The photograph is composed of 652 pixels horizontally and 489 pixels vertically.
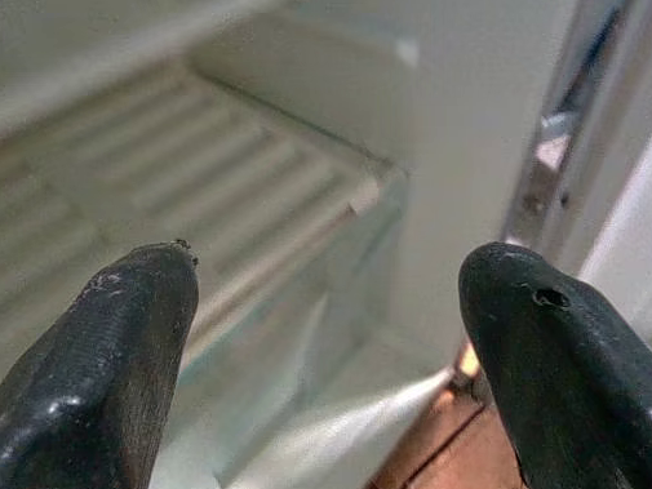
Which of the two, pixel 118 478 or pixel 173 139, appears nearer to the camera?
pixel 118 478

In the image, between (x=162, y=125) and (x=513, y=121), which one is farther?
(x=162, y=125)

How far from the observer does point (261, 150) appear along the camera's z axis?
37.9cm

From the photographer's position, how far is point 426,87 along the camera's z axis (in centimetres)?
34.7

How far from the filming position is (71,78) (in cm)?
17.1

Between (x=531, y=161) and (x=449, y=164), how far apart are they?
0.189 feet

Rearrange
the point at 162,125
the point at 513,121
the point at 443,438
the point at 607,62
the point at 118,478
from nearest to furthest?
the point at 118,478
the point at 607,62
the point at 513,121
the point at 162,125
the point at 443,438

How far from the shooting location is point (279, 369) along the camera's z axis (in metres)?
0.40

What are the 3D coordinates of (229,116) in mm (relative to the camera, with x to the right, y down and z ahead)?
(-77, -101, 407)

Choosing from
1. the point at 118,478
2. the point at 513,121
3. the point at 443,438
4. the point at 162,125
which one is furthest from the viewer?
the point at 443,438

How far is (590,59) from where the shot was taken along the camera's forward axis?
278mm

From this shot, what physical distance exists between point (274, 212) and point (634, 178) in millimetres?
212

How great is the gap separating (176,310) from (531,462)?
0.06m

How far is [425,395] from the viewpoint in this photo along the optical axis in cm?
51.5

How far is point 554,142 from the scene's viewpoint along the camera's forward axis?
0.32 metres

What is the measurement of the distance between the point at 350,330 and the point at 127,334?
0.42 meters

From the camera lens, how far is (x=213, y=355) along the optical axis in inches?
11.86

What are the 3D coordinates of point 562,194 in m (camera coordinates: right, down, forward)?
(0.149, -0.032, 0.337)

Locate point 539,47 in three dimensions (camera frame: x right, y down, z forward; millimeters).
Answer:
(116, -108, 288)

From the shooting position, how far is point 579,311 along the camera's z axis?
0.230 ft

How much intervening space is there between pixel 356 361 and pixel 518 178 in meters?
0.26

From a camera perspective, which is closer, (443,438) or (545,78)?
(545,78)

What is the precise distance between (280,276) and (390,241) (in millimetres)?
142
